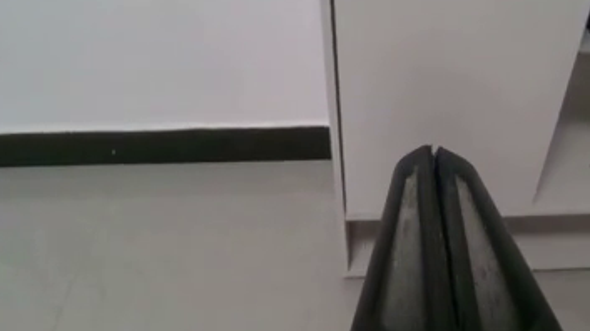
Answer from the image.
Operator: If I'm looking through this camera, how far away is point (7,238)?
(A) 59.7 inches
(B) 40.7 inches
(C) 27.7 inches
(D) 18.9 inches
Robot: (B) 40.7 inches
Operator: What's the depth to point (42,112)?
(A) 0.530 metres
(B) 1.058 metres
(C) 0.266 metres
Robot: (B) 1.058 metres
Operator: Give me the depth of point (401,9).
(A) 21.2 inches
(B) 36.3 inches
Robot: (A) 21.2 inches
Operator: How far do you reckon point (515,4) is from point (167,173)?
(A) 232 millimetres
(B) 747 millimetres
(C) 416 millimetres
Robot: (B) 747 millimetres
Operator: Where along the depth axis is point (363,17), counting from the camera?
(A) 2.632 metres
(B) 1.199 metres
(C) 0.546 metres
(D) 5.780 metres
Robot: (C) 0.546 metres
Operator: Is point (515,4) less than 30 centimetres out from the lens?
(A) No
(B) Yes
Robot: (A) No
